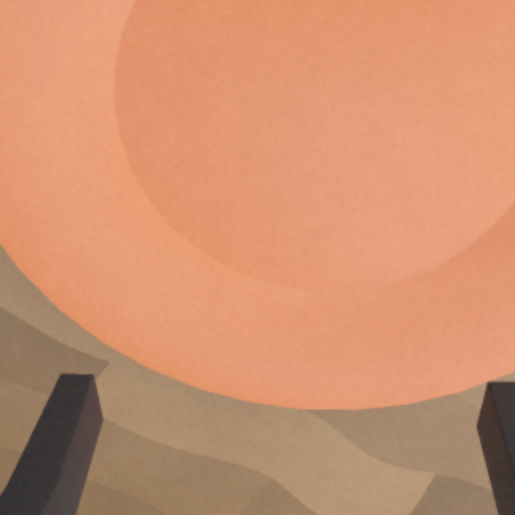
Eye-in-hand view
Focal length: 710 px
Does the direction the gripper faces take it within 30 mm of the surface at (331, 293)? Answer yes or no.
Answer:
no
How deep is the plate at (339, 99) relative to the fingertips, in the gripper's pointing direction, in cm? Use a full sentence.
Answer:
Measured along the approach axis, the fingertips are short of the plate at (339, 99) by 11.8 cm.
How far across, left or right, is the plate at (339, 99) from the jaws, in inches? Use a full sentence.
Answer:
Measured left/right from the fingertips, the plate at (339, 99) sits 0.6 in to the right.
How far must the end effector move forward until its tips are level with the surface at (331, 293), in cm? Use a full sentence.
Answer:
The surface at (331, 293) lies ahead of the gripper tips, along the gripper axis, by 11.5 cm.
